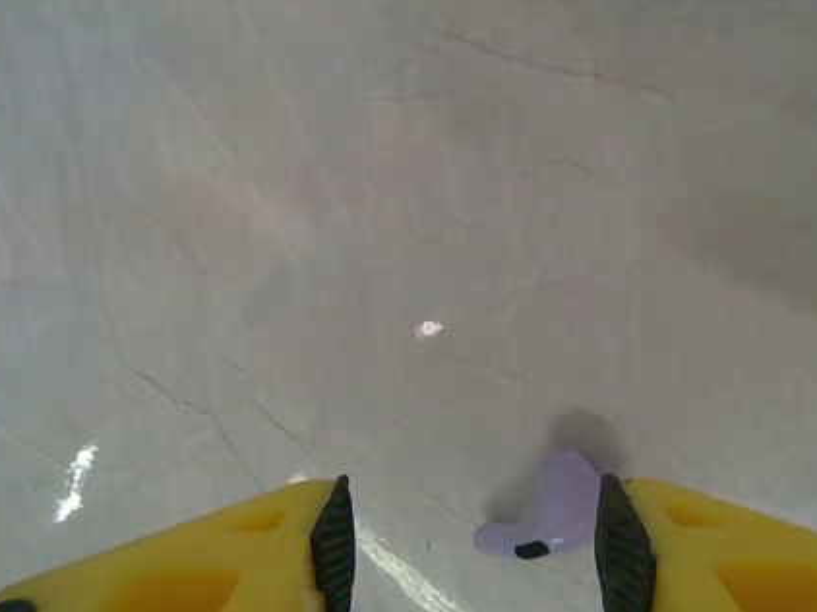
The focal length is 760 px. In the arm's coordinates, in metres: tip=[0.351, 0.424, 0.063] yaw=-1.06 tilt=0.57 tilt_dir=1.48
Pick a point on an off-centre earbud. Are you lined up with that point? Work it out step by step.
Off-centre earbud: pixel (550, 512)
Where the gripper would land: (598, 394)
Error right in the picture ≈ -0.006 m
Error up in the picture ≈ -0.022 m
Picture right, in the arm's axes = (cos(yaw), sin(yaw)) = (cos(-1.06), sin(-1.06)) = (0.489, -0.872)
Picture up, in the arm's axes = (-sin(yaw), cos(yaw)) = (0.872, 0.489)
Move = error right · picture right + error up · picture up = -0.006 · (0.489, -0.872) + (-0.022) · (0.872, 0.489) = (-0.022, -0.006) m
New position = tip + move = (0.351, 0.424) + (-0.022, -0.006) = (0.329, 0.418) m
Length of the move = √((-0.022)² + (-0.006)²) = 0.023 m
Lined up (within 0.02 m)? 0.023 ≥ 0.02, so no
